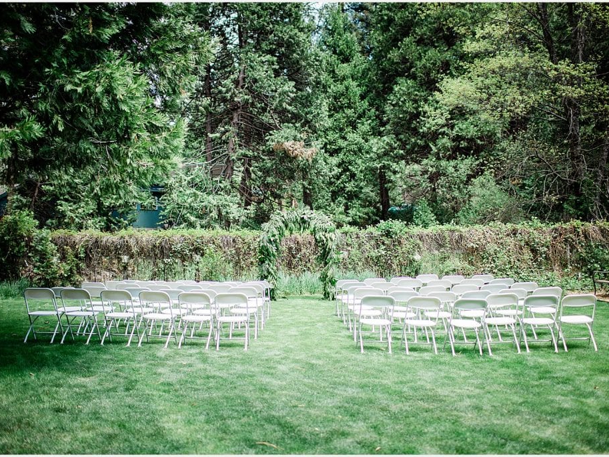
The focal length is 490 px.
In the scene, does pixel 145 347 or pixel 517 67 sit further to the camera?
pixel 517 67

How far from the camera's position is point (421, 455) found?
13.0 ft

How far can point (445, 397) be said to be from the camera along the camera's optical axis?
536 cm

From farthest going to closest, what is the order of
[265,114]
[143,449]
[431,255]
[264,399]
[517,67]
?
[265,114]
[517,67]
[431,255]
[264,399]
[143,449]

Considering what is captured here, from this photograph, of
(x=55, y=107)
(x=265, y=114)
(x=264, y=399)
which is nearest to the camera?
(x=264, y=399)

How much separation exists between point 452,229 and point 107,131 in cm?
1164

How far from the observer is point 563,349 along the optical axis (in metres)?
7.51

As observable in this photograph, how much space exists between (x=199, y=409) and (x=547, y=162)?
1977 centimetres

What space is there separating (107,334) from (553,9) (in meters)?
21.7

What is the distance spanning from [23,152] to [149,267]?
8279 millimetres

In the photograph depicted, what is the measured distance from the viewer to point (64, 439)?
169 inches

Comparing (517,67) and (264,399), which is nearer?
(264,399)

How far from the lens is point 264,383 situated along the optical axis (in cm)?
589

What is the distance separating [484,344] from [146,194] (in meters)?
15.6

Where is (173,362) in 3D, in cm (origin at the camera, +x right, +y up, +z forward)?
(-182, -186, 686)

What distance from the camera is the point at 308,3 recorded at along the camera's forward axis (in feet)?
83.6

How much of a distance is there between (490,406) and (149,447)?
335 cm

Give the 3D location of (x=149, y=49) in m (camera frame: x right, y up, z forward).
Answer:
(-2.84, 3.28, 9.04)

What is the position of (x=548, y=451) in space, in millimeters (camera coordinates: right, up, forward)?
(2003, -1827, 4047)

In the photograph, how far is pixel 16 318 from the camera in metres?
10.4

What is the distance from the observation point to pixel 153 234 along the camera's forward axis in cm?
1588

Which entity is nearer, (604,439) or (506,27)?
(604,439)

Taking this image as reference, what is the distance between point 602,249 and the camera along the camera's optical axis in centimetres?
1490
